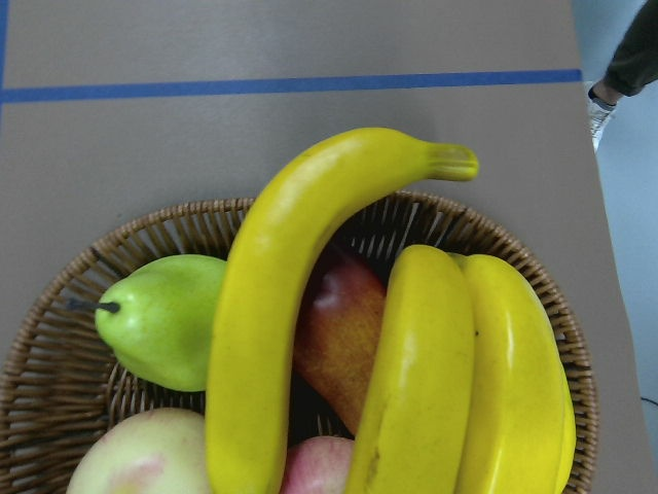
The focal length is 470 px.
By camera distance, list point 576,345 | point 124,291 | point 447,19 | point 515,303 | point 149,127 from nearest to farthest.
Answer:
point 515,303, point 124,291, point 576,345, point 149,127, point 447,19

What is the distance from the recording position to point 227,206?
0.849 ft

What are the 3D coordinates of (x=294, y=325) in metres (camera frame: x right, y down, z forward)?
(-0.013, 0.030, 0.178)

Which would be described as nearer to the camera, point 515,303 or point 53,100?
point 515,303

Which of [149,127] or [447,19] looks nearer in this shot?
[149,127]

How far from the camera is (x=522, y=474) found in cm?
15.3

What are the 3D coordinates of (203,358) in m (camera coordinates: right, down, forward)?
(-0.058, 0.052, 0.217)

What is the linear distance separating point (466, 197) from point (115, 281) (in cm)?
21.7

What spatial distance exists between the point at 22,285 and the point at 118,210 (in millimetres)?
69

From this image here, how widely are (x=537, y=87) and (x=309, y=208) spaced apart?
22.2 centimetres

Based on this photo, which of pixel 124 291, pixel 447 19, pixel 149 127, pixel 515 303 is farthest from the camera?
pixel 447 19

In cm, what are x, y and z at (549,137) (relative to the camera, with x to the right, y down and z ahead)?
(14.4, -7.1, 31.1)

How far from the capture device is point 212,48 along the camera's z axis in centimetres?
31.5

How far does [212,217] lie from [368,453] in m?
0.158

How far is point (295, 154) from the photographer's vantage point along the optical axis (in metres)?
0.300

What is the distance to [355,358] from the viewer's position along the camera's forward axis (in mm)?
191

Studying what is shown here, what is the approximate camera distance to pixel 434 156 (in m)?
0.215

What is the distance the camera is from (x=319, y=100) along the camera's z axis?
1.015ft

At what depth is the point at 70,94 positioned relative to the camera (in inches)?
11.97

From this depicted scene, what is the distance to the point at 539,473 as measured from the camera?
0.155 m

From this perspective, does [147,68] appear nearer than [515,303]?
No

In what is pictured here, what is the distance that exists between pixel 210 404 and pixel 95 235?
16.2cm

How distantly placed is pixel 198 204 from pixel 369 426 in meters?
0.157
